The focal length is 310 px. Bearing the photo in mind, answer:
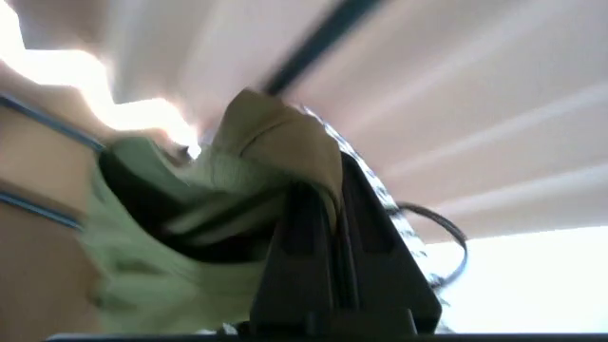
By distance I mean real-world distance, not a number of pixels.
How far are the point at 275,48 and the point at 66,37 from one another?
416mm

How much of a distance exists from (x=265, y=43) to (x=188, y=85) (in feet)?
0.747

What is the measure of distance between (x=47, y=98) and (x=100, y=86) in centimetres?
9.8

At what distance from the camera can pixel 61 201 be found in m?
0.580

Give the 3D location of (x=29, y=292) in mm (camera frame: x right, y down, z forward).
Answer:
(-476, 206, 518)

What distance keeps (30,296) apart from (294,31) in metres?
0.634

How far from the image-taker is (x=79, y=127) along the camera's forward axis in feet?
2.051

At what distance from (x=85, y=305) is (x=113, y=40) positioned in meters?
0.495

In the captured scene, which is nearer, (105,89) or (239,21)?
(239,21)

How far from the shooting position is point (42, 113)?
0.592 meters

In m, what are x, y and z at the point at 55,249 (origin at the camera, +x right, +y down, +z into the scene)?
(-0.463, 0.142, 0.556)

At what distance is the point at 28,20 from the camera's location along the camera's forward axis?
0.539 meters

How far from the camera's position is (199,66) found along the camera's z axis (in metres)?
0.590

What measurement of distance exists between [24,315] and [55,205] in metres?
0.191

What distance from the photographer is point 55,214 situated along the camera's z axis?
0.570 meters

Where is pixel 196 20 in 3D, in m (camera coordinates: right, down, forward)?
(-0.181, -0.253, 0.503)

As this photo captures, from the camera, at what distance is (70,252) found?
570 millimetres

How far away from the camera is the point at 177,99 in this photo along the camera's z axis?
696 mm

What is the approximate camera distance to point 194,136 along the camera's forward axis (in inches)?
30.30
